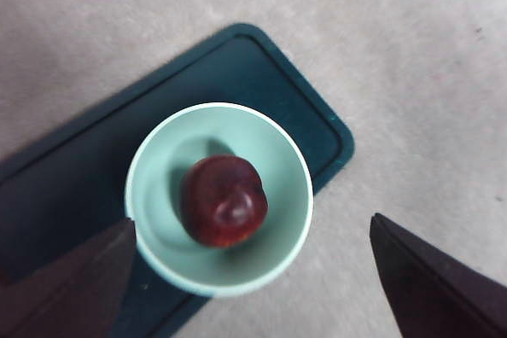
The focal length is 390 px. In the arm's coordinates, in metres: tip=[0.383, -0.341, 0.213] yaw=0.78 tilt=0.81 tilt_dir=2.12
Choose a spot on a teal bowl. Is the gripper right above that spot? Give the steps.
Teal bowl: pixel (157, 160)
Where the gripper would land: (205, 270)
Error right in the picture ≈ -0.039 m
Error up in the picture ≈ 0.072 m
Picture right, in the arm's axes = (cos(yaw), sin(yaw)) = (cos(0.78), sin(0.78)) = (0.711, 0.703)
Picture up, in the arm's axes = (-sin(yaw), cos(yaw)) = (-0.703, 0.711)
Move = error right × picture right + error up × picture up = -0.039 × (0.711, 0.703) + 0.072 × (-0.703, 0.711) = (-0.078, 0.024) m
Goal = tip + move = (0.383, -0.341) + (-0.078, 0.024) = (0.305, -0.317) m
Distance to move = √((-0.078)² + 0.024²) = 0.082 m
Lined up (within 0.02 m)? 0.082 ≥ 0.02, so no
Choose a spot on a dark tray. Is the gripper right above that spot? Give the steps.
Dark tray: pixel (56, 180)
Where the gripper would land: (205, 270)
Error right in the picture ≈ -0.107 m
Error up in the picture ≈ 0.061 m
Picture right, in the arm's axes = (cos(yaw), sin(yaw)) = (cos(0.78), sin(0.78)) = (0.711, 0.703)
Picture up, in the arm's axes = (-sin(yaw), cos(yaw)) = (-0.703, 0.711)
Move = error right × picture right + error up × picture up = -0.107 × (0.711, 0.703) + 0.061 × (-0.703, 0.711) = (-0.119, -0.032) m
Goal = tip + move = (0.383, -0.341) + (-0.119, -0.032) = (0.264, -0.373) m
Distance to move = √((-0.119)² + (-0.032)²) = 0.123 m
Lined up (within 0.02 m)? 0.123 ≥ 0.02, so no
